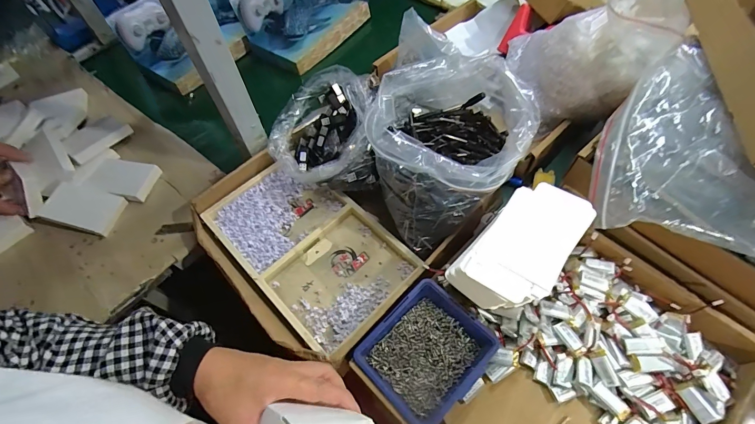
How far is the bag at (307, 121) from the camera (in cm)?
60.8
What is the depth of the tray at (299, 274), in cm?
56.2
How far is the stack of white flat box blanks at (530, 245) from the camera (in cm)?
45.7
